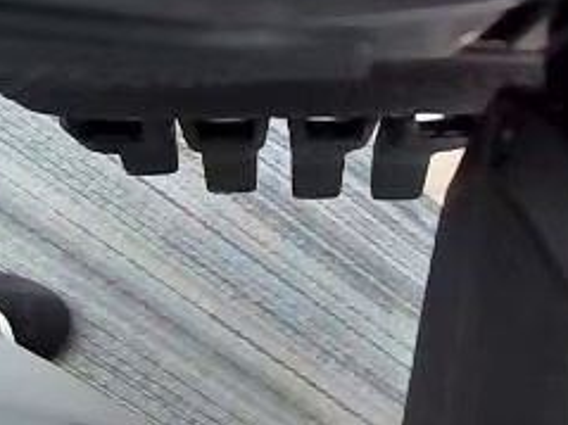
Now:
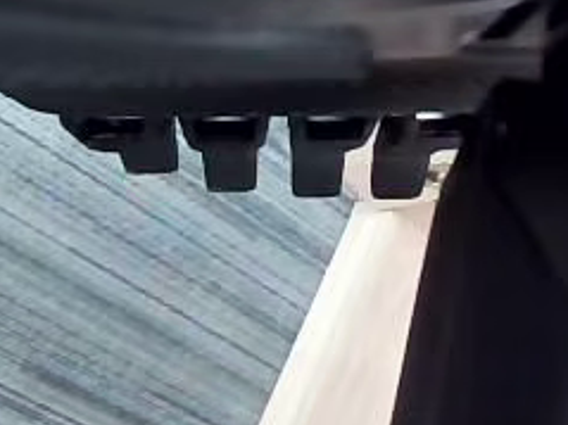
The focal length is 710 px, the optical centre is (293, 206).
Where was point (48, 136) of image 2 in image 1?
[196, 205]
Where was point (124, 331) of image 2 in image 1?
[260, 401]
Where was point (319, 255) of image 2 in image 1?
hidden
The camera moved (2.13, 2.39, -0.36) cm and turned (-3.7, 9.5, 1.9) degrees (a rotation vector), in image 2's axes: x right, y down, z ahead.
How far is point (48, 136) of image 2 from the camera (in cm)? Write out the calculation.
Same point in image 1: (196, 205)
Lens distortion: small
Without the rotation = (196, 205) rotated by (3.7, -9.5, -1.9) degrees = (71, 163)
Disparity in y = 163 - 136 = 27 px
Pixels from centre = 163 - 206 = -43 px
Depth = (focal length * move down - pixels from centre * move ahead) / disparity = (710 * 2.39 - (-43) * (-0.36)) / 27 = (1696.9 - 15.48) / 27 = 1681.42 / 27 = 62.3 cm
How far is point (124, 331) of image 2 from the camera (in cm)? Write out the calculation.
Same point in image 1: (260, 401)
Lens distortion: small
Without the rotation = (260, 401) rotated by (3.7, -9.5, -1.9) degrees = (147, 359)
Disparity in y = 359 - 331 = 28 px
Pixels from centre = 359 - 206 = 153 px
Depth = (focal length * move down - pixels from centre * move ahead) / disparity = (710 * 2.39 - 153 * (-0.36)) / 28 = (1696.9 - (-55.08)) / 28 = 1751.98 / 28 = 62.6 cm
